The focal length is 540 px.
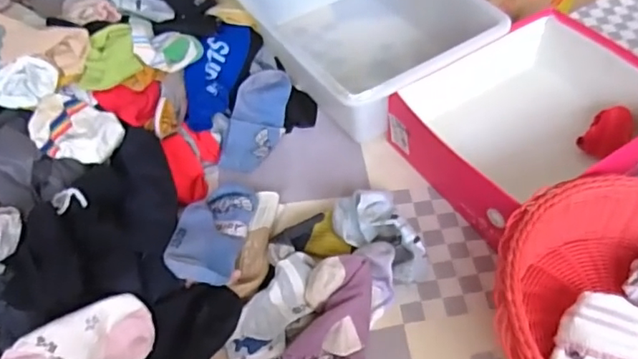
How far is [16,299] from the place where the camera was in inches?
22.09

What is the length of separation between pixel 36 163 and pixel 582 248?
2.002 feet

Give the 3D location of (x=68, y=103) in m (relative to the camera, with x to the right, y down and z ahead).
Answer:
(-0.285, -0.088, 0.649)

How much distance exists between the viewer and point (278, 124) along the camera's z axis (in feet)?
2.475

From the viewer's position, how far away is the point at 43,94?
0.645 metres

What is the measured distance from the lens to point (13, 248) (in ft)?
1.864

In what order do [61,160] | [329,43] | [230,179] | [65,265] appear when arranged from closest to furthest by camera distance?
[65,265], [61,160], [230,179], [329,43]

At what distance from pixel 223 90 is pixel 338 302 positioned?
0.324 meters

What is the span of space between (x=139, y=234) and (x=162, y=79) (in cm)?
22.2

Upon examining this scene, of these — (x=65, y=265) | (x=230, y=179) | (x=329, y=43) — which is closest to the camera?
(x=65, y=265)

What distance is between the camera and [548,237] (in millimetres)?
590

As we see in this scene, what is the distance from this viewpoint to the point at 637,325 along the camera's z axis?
1.646ft

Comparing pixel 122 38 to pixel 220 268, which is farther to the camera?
pixel 122 38

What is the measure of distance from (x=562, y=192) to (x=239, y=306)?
0.343m

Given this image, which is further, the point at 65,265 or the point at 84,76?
the point at 84,76

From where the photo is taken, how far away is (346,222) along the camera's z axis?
63.1cm

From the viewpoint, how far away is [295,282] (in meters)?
0.571

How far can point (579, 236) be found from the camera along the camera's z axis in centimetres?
60.2

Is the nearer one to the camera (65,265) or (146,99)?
(65,265)

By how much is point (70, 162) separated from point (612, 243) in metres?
0.621

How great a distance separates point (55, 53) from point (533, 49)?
0.642 meters

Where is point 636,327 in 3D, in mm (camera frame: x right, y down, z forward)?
(305, 143, 500)

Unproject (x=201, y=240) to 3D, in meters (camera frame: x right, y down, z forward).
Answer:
(-0.122, 0.064, 0.591)
